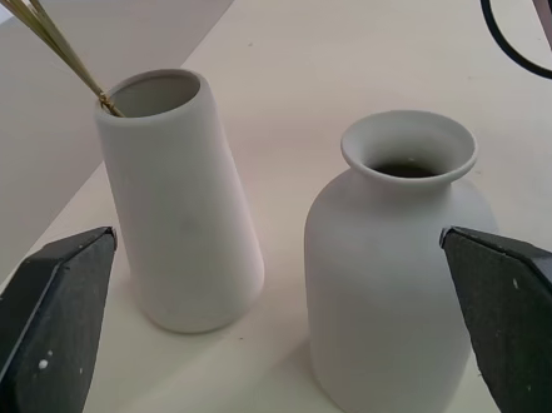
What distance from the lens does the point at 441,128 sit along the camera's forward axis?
0.192 meters

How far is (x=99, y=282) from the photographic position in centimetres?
8.8

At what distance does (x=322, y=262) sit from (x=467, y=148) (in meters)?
0.067

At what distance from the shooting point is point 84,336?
0.078 meters

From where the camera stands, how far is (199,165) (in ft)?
0.775

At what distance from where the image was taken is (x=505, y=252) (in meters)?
0.085

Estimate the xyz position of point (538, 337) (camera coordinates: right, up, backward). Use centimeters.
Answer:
(3.9, -1.9, -7.5)

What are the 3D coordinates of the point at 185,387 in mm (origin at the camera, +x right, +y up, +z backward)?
(-48, -97, -258)

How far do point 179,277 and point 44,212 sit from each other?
0.189 meters

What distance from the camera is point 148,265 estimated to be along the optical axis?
0.858ft

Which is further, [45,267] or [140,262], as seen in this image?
[140,262]

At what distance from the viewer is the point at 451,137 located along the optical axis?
187 millimetres

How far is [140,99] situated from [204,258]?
9.0cm

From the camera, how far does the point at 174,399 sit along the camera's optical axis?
0.253 m

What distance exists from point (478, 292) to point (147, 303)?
0.731 ft

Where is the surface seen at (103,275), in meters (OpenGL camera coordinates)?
(-0.033, -0.013, -0.091)

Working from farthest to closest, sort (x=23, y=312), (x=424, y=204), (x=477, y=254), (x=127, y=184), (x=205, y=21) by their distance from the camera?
(x=205, y=21)
(x=127, y=184)
(x=424, y=204)
(x=477, y=254)
(x=23, y=312)

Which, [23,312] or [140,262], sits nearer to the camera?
[23,312]

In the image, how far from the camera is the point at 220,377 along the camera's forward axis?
0.261 meters

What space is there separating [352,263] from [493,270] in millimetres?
102

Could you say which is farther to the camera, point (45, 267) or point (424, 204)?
point (424, 204)

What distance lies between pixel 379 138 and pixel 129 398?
0.185m

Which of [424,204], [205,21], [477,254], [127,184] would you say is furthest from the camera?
[205,21]
